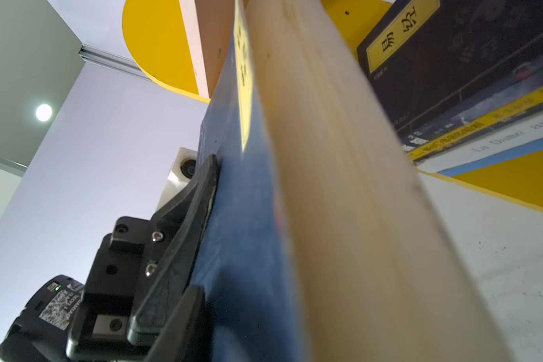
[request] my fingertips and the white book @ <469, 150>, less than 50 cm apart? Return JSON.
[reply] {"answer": true}
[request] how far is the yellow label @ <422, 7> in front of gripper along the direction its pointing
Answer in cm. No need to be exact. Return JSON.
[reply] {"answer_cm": 18}
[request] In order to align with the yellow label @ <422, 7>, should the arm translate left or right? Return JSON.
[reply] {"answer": "right"}
